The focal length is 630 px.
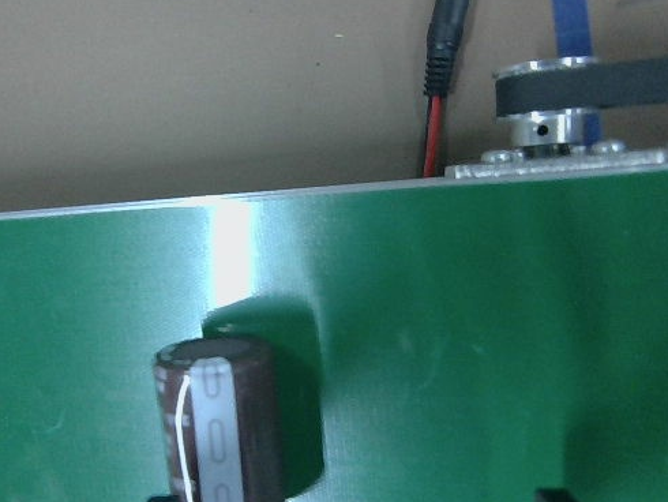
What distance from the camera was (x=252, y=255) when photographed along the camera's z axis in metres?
0.168

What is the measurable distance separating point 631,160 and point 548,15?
82 mm

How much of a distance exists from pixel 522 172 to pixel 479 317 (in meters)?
0.036

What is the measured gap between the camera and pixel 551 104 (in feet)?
0.546

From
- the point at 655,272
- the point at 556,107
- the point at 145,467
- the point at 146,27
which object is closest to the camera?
the point at 655,272

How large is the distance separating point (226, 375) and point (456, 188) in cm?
7.1

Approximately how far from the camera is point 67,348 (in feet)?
0.614

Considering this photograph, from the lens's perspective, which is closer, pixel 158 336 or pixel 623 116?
pixel 158 336

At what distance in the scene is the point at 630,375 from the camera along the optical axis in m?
0.150

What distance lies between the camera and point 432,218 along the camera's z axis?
0.155 m

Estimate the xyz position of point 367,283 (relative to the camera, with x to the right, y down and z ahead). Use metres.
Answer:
(0.009, 0.008, 0.162)

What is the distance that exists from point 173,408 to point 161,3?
6.12 inches

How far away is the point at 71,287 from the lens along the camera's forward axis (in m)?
0.184

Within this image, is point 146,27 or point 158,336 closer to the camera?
point 158,336

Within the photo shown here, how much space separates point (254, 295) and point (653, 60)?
0.114 metres

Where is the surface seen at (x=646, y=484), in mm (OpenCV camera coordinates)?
(75, 56, 152)

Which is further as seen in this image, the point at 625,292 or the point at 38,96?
the point at 38,96

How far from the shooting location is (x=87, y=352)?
0.610 ft

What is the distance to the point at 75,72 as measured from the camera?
0.807ft

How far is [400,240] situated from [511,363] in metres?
0.041

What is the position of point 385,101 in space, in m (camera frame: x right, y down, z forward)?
(0.017, -0.051, 0.220)

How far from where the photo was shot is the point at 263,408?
0.521 feet

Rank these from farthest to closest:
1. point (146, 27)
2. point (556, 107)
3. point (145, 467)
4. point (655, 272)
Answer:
point (146, 27)
point (145, 467)
point (556, 107)
point (655, 272)
